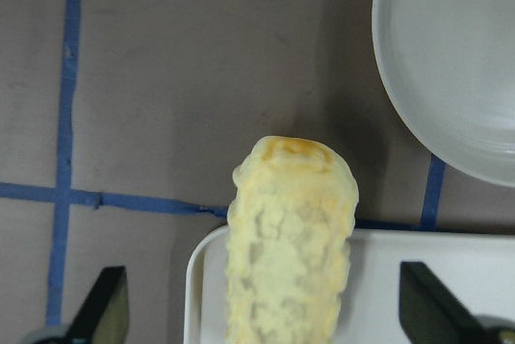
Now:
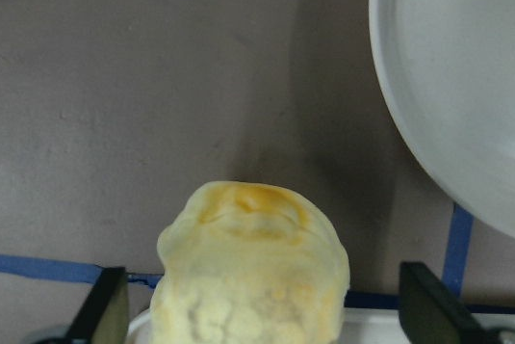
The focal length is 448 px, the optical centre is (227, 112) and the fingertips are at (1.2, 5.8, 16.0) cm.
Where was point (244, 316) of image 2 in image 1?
[291, 219]
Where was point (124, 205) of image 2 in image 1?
[198, 158]
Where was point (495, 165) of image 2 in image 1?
[460, 128]
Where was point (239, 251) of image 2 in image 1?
[288, 178]
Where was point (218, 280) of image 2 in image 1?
[275, 196]
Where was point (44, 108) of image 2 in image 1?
[142, 88]
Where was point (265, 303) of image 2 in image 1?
[305, 210]
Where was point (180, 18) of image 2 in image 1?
[239, 25]
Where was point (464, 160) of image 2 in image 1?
[438, 124]
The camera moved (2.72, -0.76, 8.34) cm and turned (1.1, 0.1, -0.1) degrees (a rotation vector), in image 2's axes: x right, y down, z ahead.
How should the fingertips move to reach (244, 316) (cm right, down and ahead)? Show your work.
Match in image 1: (291, 219)
Lens distortion: small
With the camera's turn undone = (291, 219) rotated by (-1.1, -0.1, 0.1) degrees = (290, 228)
Parallax in y = 228 - 316 = -88 px
Pixels from centre = 228 - 112 = 116 px
Depth = (focal length × move down - pixels from centre × move ahead) / parallax = (448 × (-0.76) - 116 × 8.34) / (-88) = (-340.48 - 967.44) / (-88) = -1307.92 / (-88) = 14.9 cm
Right of the camera = (x - centre x) × depth / focal length = (244 - 227) × 14.9 / 448 = 0.6 cm
Down from the camera = (y - centre y) × depth / focal length = (316 - 112) × 14.9 / 448 = 6.8 cm
Offset = (right, down, depth) - fingertips = (0.6, 6.8, 14.9) - (1.2, 5.8, 16.0) = (-0.6, 1.0, -1.1) cm
Would closing now pinch that exact spot? yes
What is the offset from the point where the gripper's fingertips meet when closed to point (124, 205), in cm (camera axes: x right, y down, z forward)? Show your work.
Match in image 1: (198, 158)
Lens distortion: small
With the camera's turn undone = (198, 158) rotated by (-1.1, -0.1, 0.1) degrees = (197, 167)
Parallax in x = 197 - 124 = 73 px
Pixels from centre = 197 - 227 = -30 px
Depth = (focal length × move right - pixels from centre × move ahead) / parallax = (448 × 2.72 - (-30) × 8.34) / 73 = (1218.56 - (-250.2)) / 73 = 1468.76 / 73 = 20.1 cm
Right of the camera = (x - centre x) × depth / focal length = (124 - 227) × 20.1 / 448 = -4.6 cm
Down from the camera = (y - centre y) × depth / focal length = (205 - 112) × 20.1 / 448 = 4.2 cm
Offset = (right, down, depth) - fingertips = (-4.6, 4.2, 20.1) - (1.2, 5.8, 16.0) = (-5.8, -1.6, 4.1) cm
Would closing now pinch that exact spot? no
